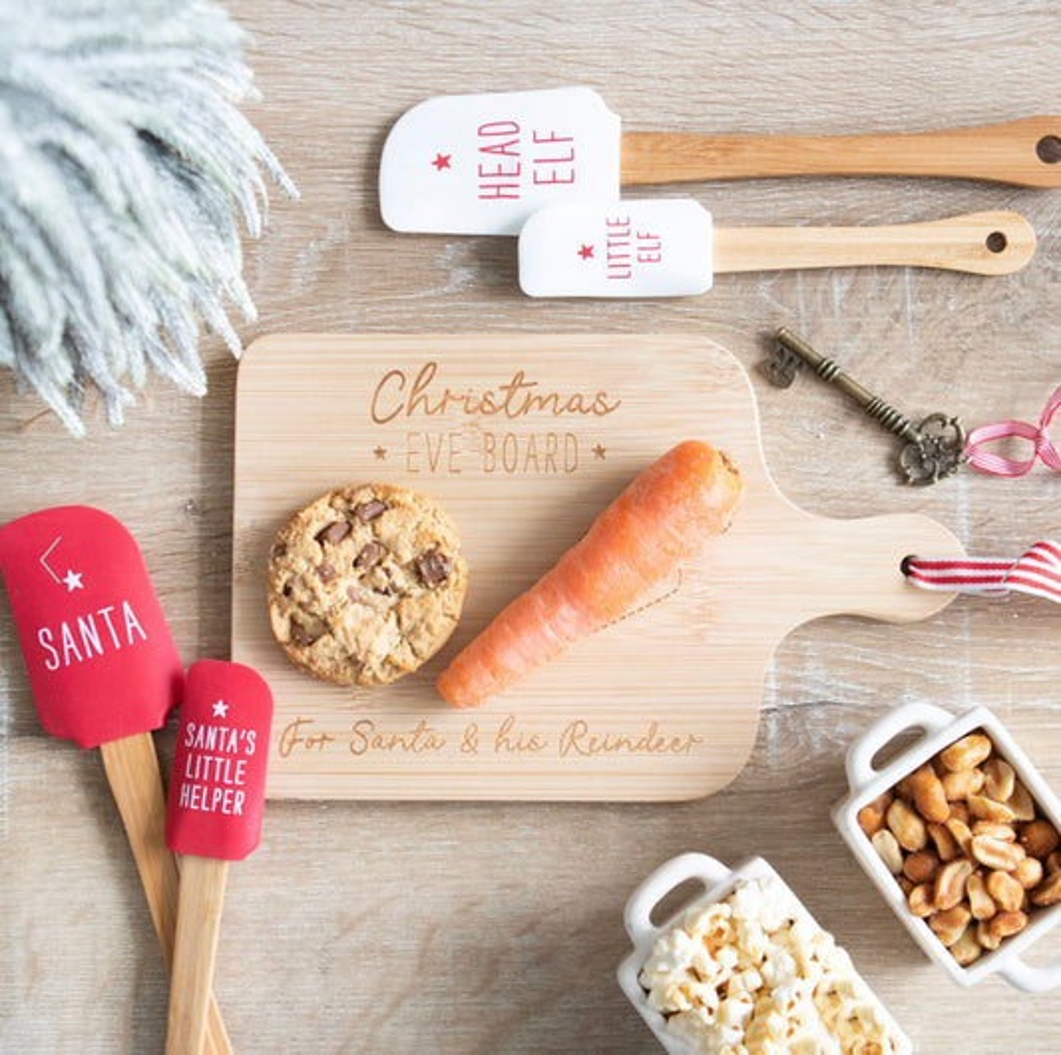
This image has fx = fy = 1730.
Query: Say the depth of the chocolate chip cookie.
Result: 661 mm
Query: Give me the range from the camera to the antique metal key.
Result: 680 mm
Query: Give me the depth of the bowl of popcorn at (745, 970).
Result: 611 mm
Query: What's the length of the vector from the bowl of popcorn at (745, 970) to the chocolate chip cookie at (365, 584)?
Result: 200 mm
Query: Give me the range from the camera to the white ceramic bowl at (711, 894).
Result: 626 mm
